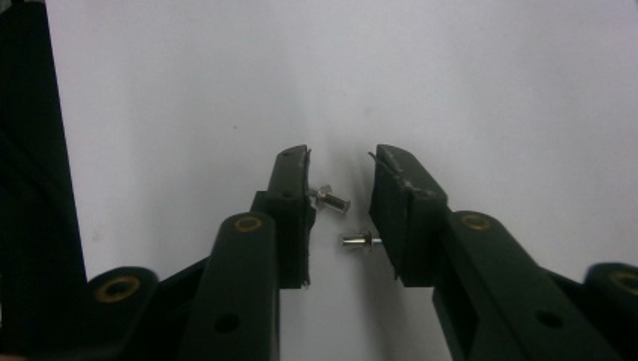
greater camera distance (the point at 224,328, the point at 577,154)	the point at 577,154
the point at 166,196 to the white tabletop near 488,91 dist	126 millimeters
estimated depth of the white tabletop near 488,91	117 millimeters
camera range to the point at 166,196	125 millimeters
